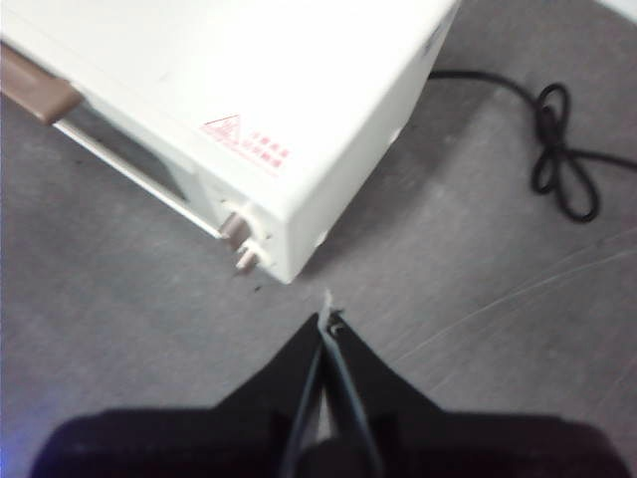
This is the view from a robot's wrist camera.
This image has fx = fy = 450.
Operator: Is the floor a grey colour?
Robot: Yes, the floor is grey.
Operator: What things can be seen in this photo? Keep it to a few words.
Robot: White boxy appliance, black cord, grey floor, dark gripper.
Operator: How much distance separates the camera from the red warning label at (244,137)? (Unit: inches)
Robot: 9 inches
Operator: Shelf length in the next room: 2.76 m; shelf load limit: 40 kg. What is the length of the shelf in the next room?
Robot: The shelf in the next room is 2.76 m long.
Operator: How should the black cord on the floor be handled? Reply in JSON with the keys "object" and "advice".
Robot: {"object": "black cord", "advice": "Grip it gently, untangle the loops slowly, and avoid yanking or sharply bending it."}
